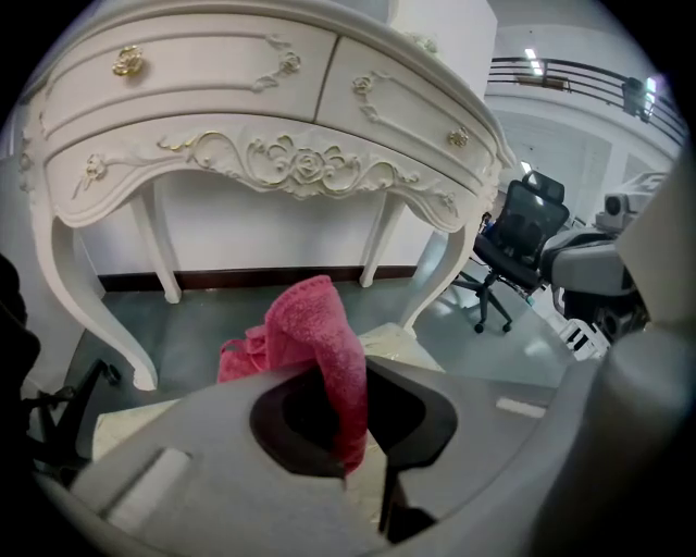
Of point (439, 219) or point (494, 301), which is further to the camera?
point (494, 301)

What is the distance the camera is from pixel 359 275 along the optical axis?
94.8cm

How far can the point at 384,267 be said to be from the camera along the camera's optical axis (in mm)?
989

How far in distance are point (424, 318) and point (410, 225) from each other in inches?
20.99

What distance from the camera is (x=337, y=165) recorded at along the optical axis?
0.18m

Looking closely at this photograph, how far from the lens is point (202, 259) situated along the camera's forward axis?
1.809 ft

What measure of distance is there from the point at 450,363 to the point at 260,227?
3.501 feet

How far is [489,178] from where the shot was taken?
0.883ft

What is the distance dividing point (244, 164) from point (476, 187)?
403 millimetres

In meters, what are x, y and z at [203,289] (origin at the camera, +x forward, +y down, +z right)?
(0.605, 0.073, -0.660)

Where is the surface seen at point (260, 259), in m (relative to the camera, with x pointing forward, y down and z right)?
(0.670, -0.065, -0.387)

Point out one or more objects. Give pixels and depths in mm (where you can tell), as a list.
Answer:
- cloth (326, 349)
- seat (404, 347): 168 mm
- white carved dressing table (272, 162): 149 mm

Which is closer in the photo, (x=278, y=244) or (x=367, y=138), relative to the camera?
(x=367, y=138)

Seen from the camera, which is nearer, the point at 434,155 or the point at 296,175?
the point at 296,175

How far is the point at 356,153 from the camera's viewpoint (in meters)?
0.18

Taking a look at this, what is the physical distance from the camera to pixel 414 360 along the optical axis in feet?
0.51

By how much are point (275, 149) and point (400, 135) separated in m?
0.16

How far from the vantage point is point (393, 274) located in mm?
1061
